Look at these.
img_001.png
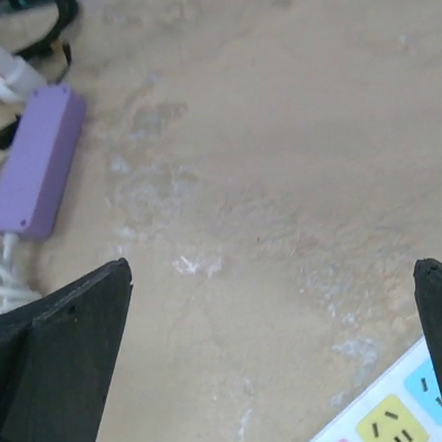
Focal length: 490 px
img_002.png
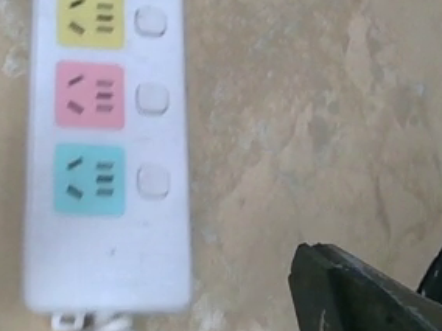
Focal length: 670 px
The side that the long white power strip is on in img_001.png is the right.
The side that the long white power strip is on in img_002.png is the left.
